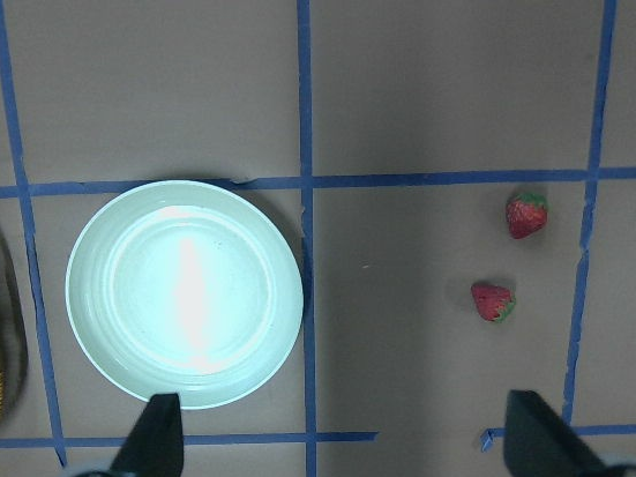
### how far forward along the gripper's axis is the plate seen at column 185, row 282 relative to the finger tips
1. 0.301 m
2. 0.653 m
1.

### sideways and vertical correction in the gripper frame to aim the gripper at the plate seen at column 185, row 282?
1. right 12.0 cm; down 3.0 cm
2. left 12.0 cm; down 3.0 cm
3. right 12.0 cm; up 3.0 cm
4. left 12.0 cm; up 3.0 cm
2.

